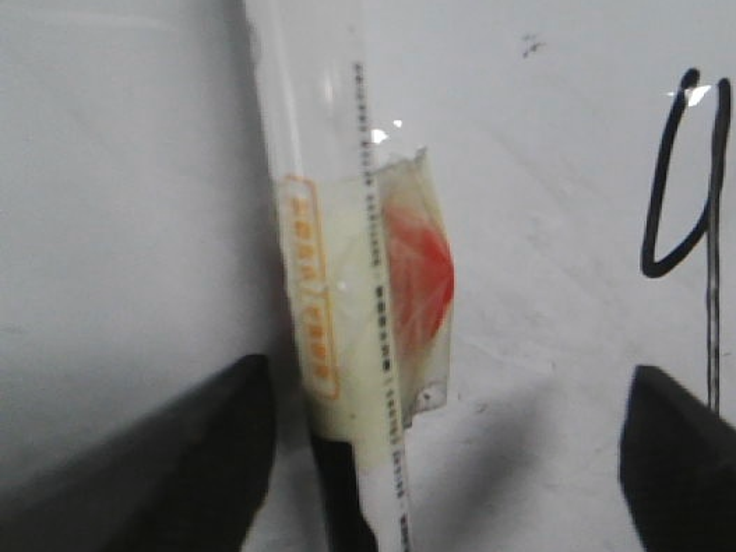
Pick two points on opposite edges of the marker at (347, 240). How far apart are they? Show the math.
Real size ~ 1.4 cm
Opposite edges: (283, 247), (383, 237)
Size in the image = sqrt((383 - 283)**2 + (247 - 237)**2) = 100 px
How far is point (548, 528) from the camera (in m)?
0.158
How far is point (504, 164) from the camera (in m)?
0.132
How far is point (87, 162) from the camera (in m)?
0.105
